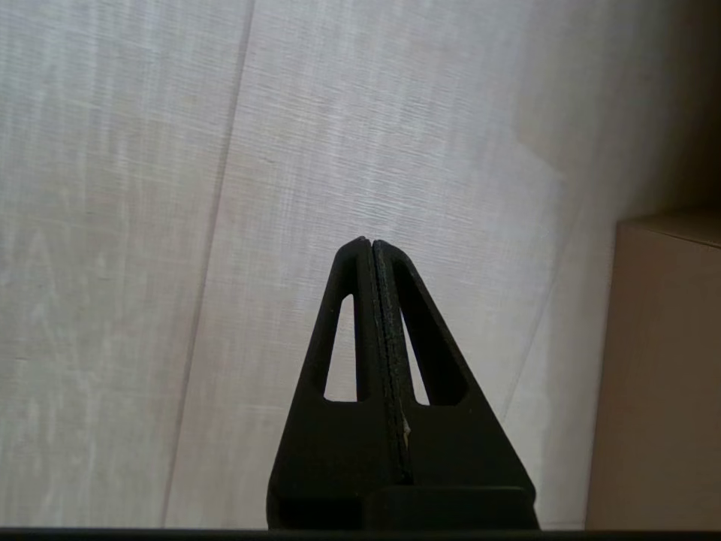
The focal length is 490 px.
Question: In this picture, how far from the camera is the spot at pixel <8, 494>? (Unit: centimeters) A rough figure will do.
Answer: 23 cm

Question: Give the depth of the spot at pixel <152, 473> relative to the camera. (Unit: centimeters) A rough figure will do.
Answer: 25 cm

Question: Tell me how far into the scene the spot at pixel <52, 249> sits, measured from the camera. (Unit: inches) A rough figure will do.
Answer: 8 in

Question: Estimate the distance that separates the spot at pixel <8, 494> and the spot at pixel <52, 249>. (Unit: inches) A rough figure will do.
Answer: 5 in

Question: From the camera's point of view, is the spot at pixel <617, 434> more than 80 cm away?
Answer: no

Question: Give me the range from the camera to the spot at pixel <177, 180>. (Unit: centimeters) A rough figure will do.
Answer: 22 cm

